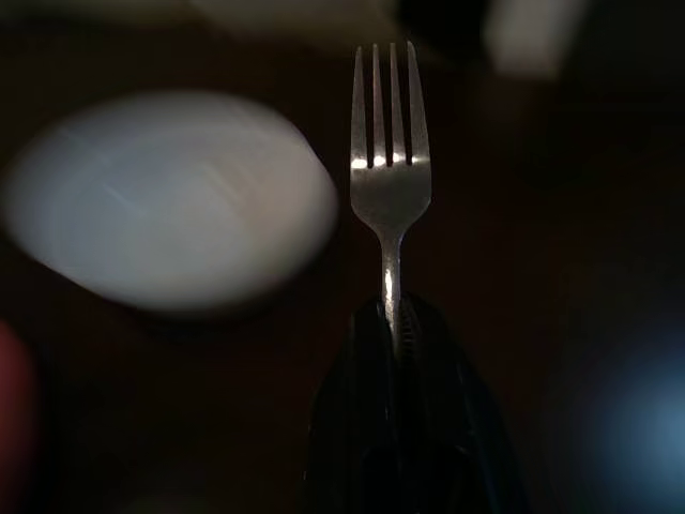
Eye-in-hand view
the silver fork at 390,182 camera range = 0.115 m
point 605,307 range from camera = 0.237 m
point 255,167 z-depth = 0.265 m
d(the silver fork at 390,182, point 605,307) = 0.185 m
point 96,346 observed depth = 0.199 m
